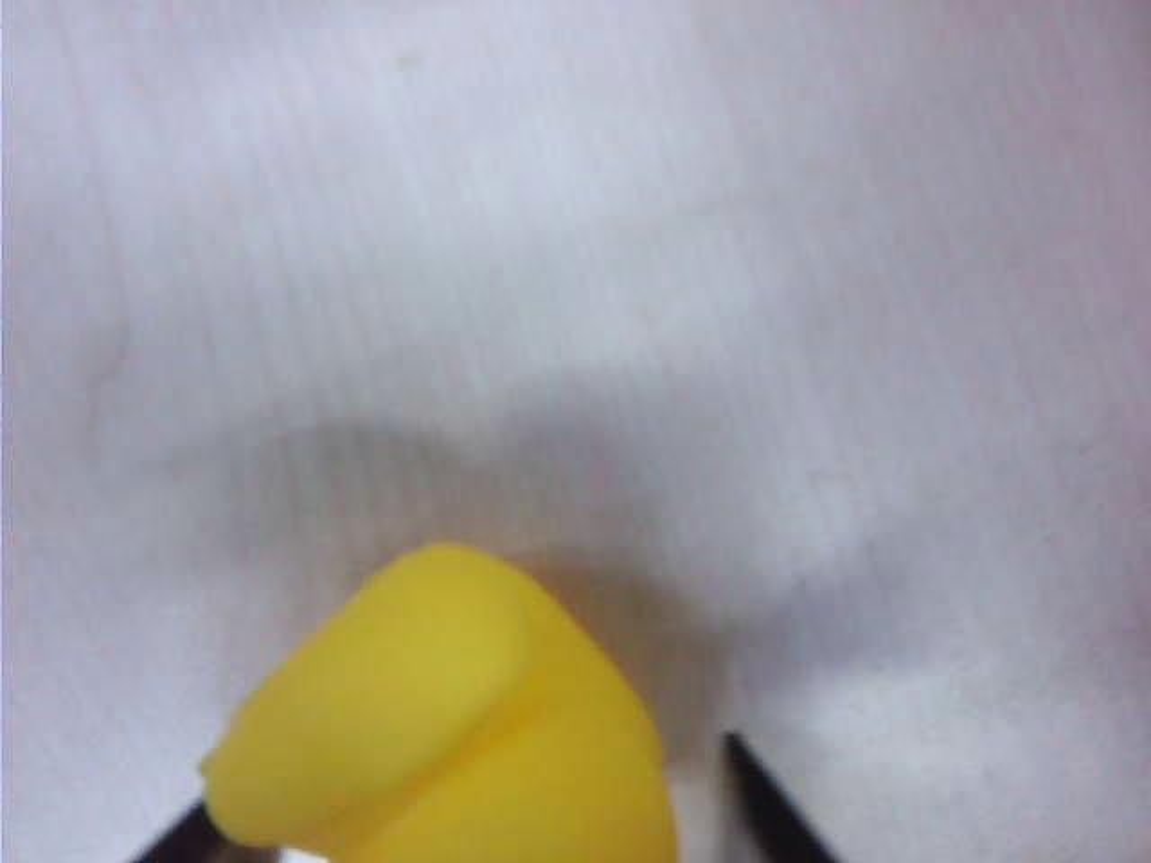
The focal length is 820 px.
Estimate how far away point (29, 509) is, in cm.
10.8
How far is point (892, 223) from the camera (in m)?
0.102
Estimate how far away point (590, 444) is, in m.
0.105
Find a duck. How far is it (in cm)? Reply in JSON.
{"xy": [470, 718], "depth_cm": 7.8}
